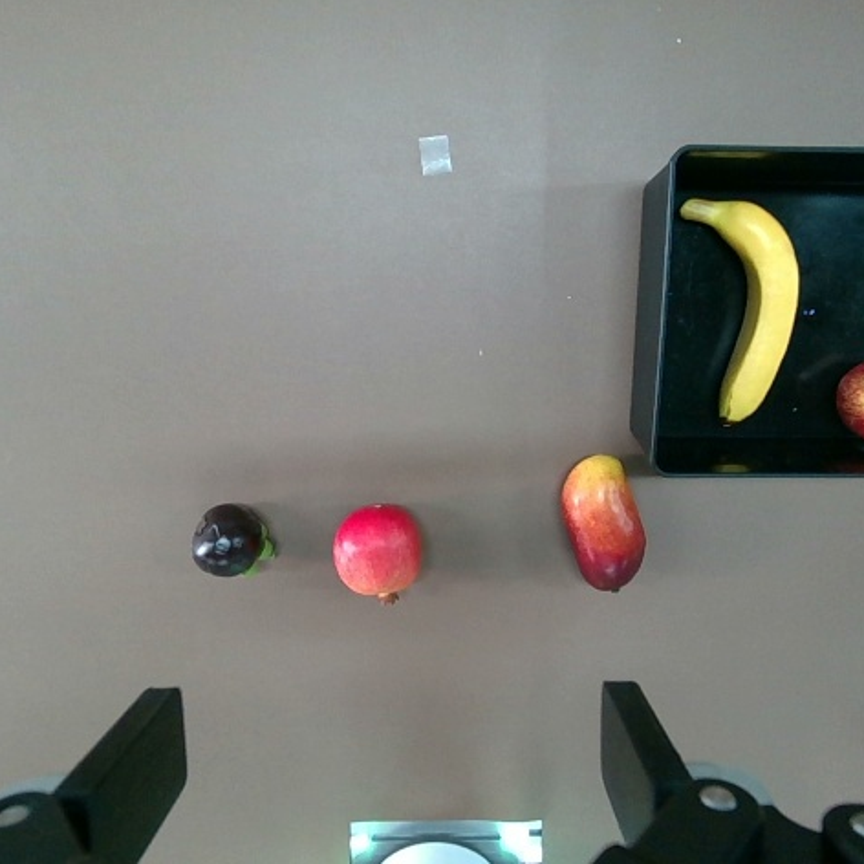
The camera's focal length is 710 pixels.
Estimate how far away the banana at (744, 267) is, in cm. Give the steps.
Physical size ≈ 15.6 cm
Edges: (731, 202), (768, 388)
Size in pixels = sqrt((768 - 731)^2 + (388 - 202)^2) = 190 px
Distance from the camera = focal length * physical size / size in pixels = 710 * 15.6 / 190 = 58.3 cm
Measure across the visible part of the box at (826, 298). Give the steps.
Physical size ≈ 24.3 cm
Edges: (826, 149), (826, 475)
Size in pixels = 475 - 149 = 326 px
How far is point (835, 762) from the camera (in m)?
0.71
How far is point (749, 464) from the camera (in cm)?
56.3
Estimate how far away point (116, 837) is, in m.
0.12
